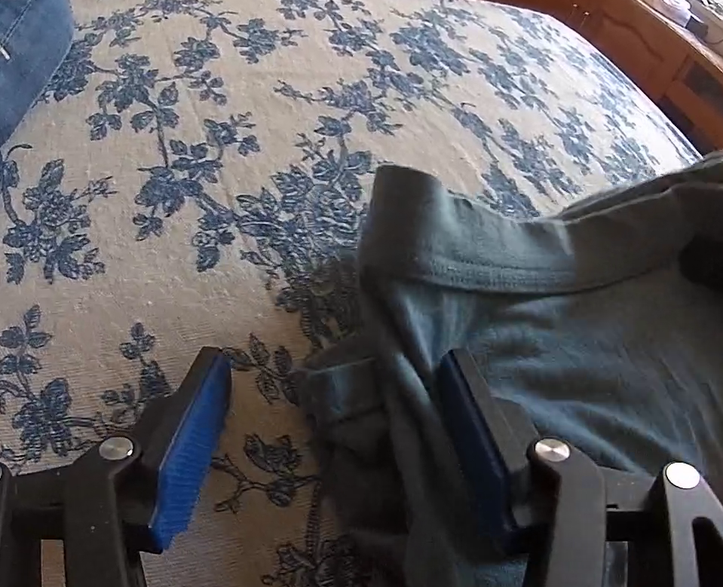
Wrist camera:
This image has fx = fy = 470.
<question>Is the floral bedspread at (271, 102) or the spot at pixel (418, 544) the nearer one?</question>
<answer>spot at pixel (418, 544)</answer>
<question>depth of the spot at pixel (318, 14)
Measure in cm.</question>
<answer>26.3</answer>
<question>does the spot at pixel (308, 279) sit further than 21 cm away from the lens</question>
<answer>No.</answer>
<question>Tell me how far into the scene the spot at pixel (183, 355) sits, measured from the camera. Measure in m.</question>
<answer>0.126</answer>
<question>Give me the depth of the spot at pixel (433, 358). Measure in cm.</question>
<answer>12.4</answer>
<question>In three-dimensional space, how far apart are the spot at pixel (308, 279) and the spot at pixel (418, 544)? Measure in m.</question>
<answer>0.088</answer>
